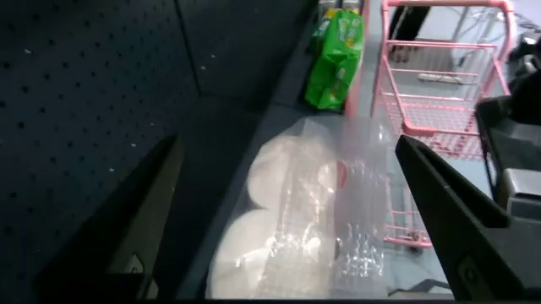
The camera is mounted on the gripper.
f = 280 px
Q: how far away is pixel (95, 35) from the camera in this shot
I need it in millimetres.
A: about 299 mm
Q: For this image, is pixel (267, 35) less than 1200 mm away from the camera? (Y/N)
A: Y
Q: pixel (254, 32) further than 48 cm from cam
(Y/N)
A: Y
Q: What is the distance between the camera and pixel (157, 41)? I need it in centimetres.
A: about 39.3 cm
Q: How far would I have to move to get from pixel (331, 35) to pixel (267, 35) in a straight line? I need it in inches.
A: about 9.5 in
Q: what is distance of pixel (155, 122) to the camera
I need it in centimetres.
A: about 41.5 cm
